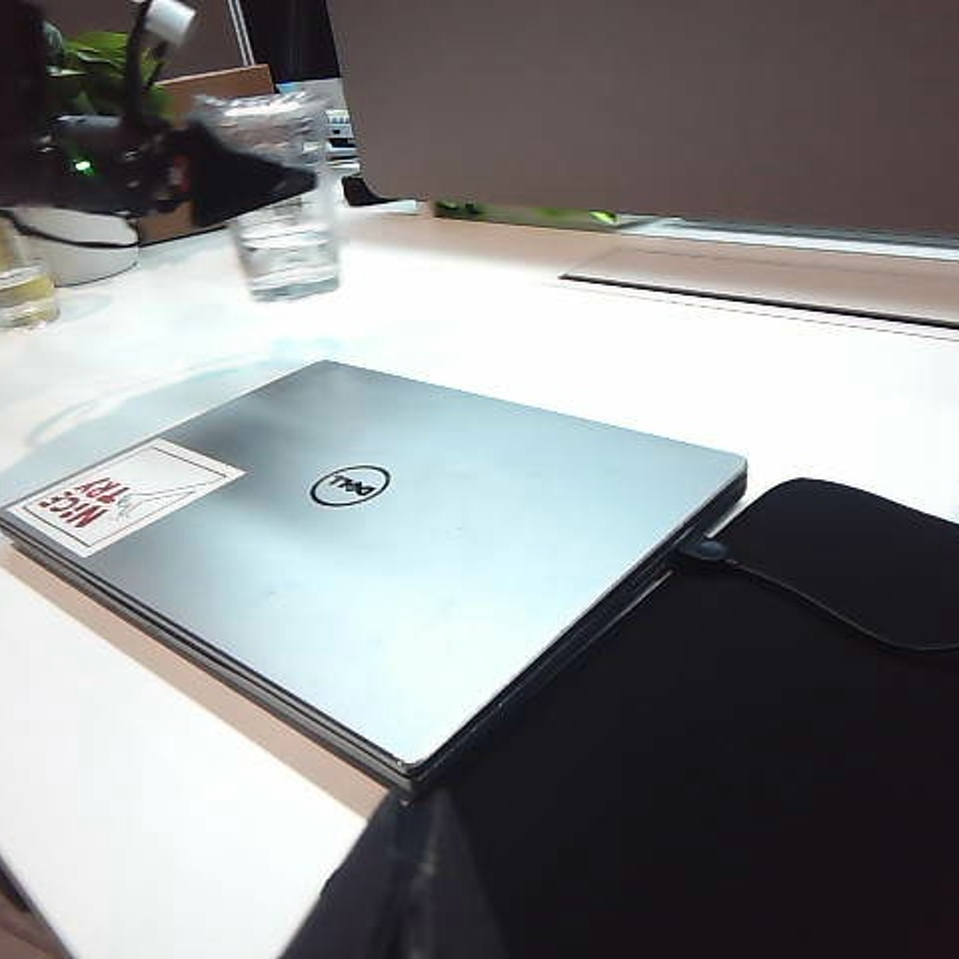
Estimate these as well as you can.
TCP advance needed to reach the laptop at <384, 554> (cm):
25.6
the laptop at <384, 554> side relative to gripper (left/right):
left
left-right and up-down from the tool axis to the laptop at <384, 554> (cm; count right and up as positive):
[-4.9, -15.4]
